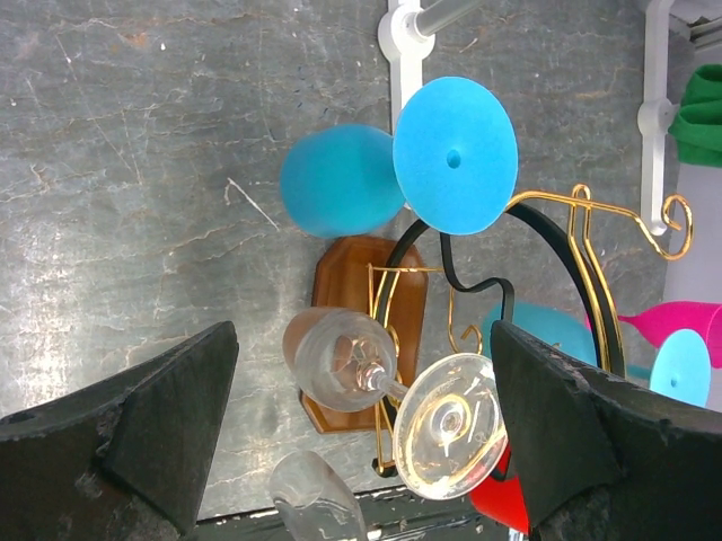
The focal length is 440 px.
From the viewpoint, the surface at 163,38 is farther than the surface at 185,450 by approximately 27.0 cm.
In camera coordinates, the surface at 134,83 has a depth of 36.9 cm.
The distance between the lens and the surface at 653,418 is 6.8 cm.
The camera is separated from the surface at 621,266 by 70.2 cm.
